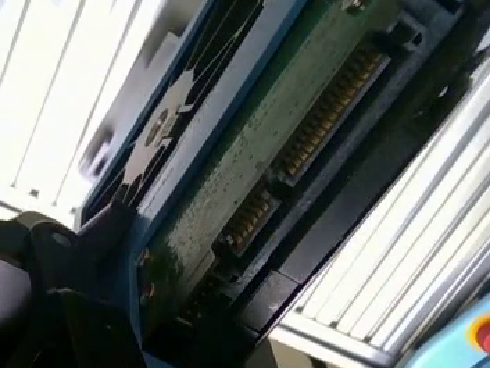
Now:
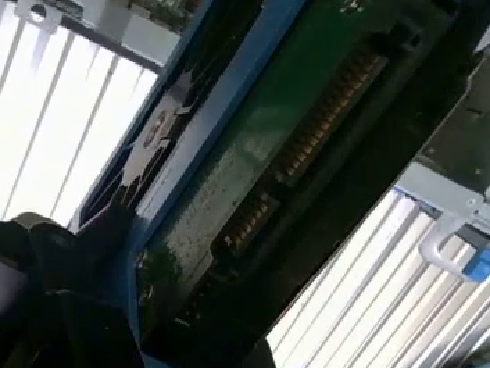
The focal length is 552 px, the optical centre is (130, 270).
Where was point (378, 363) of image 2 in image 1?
out of view
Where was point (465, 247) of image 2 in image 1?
out of view
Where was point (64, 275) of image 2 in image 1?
on the gripper
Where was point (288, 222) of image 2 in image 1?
moved
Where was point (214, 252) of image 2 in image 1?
moved
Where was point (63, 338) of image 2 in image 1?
on the gripper
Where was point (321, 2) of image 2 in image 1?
on the gripper
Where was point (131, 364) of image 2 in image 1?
on the gripper
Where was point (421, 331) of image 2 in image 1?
out of view
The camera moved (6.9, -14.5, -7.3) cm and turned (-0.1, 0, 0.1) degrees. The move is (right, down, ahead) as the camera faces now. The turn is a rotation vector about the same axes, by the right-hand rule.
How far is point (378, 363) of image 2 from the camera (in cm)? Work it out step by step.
Match in image 1: out of view, so can't triangulate
Depth ~ 55.5 cm
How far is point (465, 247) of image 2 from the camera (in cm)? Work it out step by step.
Match in image 1: out of view, so can't triangulate
Depth ~ 34.9 cm
